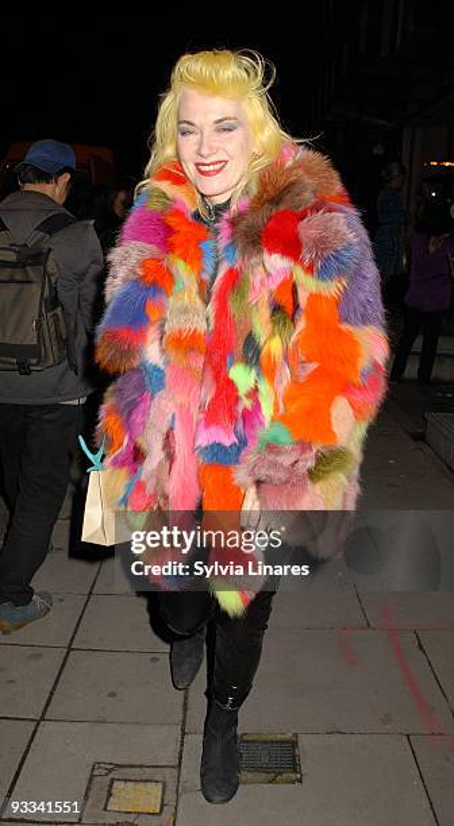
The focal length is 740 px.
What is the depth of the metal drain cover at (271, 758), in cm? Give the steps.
Edges: (240, 758), (300, 758)
True size ≈ 19.9 cm
Size in the image = 300 - 240 = 60 px
Distance = focal length * true size / size in the image = 740 * 19.9 / 60 = 245.4 cm
